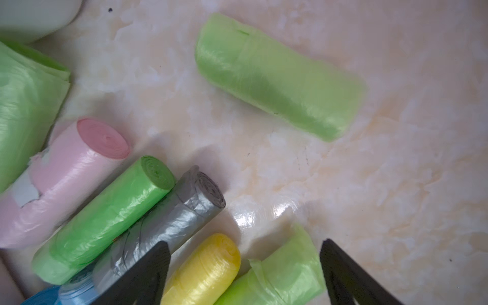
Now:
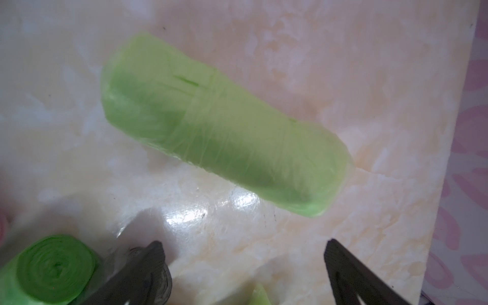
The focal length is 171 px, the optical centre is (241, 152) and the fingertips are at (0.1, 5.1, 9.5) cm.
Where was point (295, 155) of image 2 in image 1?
[314, 87]
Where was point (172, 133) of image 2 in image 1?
[233, 66]
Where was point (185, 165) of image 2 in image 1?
[236, 113]
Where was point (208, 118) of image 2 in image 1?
[254, 53]
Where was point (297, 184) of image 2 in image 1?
[316, 110]
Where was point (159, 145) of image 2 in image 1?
[223, 82]
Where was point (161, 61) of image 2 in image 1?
[228, 24]
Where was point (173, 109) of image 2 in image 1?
[234, 48]
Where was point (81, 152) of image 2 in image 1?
[173, 102]
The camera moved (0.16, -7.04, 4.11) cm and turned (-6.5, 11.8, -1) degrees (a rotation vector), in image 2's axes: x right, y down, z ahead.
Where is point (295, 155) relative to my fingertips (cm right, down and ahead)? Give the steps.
Same point in image 1: (314, 87)
Lens distortion: small, but non-square pixels can throw off triangulation
Depth ≈ 9.7 cm
Right of the camera = (x - centre x) * depth / focal length = (295 - 241) * 9.7 / 171 = 3.1 cm
Down from the camera = (y - centre y) * depth / focal length = (155 - 152) * 9.7 / 171 = 0.2 cm
From the fingertips = (right, down, depth) - fingertips = (3.1, 0.2, 9.7) - (0.1, 5.1, 9.5) = (3.0, -4.9, 0.2) cm
Between the fingers? no
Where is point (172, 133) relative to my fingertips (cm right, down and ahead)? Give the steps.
Same point in image 1: (233, 66)
Lens distortion: small, but non-square pixels can throw off triangulation
Depth ≈ 8.1 cm
Right of the camera = (x - centre x) * depth / focal length = (172 - 241) * 8.1 / 171 = -3.3 cm
Down from the camera = (y - centre y) * depth / focal length = (133 - 152) * 8.1 / 171 = -0.9 cm
From the fingertips = (right, down, depth) - fingertips = (-3.3, -0.9, 8.1) - (0.1, 5.1, 9.5) = (-3.4, -6.0, -1.4) cm
Between the fingers? no
